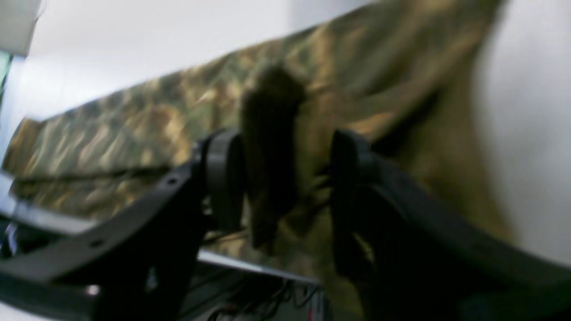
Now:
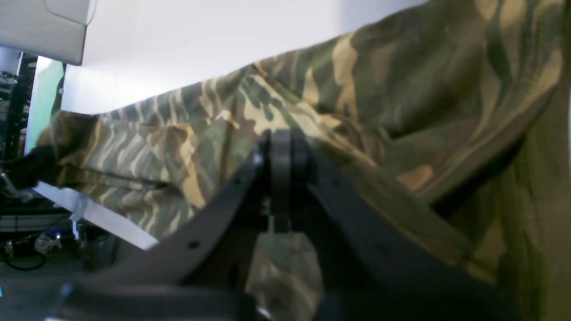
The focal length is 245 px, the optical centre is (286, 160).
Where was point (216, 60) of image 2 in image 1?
[178, 57]
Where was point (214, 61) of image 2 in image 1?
[177, 58]
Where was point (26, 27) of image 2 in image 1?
out of view
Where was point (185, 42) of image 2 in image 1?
[145, 40]
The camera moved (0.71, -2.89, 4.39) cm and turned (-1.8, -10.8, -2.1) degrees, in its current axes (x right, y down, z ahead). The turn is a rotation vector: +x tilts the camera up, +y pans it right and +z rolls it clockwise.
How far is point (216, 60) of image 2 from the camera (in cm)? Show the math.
Match in image 1: (178, 57)
Lens distortion: small
Without the rotation = (178, 57) rotated by (1.8, 10.8, 2.1) degrees = (232, 51)
Shift in x = 232 - 216 = 16 px
Pixels from centre = 232 - 286 = -54 px
Depth = (focal length * move right - pixels from centre * move ahead) / shift = (245 * 0.71 - (-54) * 4.39) / 16 = (173.95 - (-237.06)) / 16 = 411.01 / 16 = 25.7 cm
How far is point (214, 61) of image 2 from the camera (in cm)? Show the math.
Match in image 1: (177, 58)
Lens distortion: small
Without the rotation = (177, 58) rotated by (1.8, 10.8, 2.1) degrees = (231, 52)
Shift in x = 231 - 214 = 17 px
Pixels from centre = 231 - 286 = -55 px
Depth = (focal length * move right - pixels from centre * move ahead) / shift = (245 * 0.71 - (-55) * 4.39) / 17 = (173.95 - (-241.45)) / 17 = 415.4 / 17 = 24.4 cm
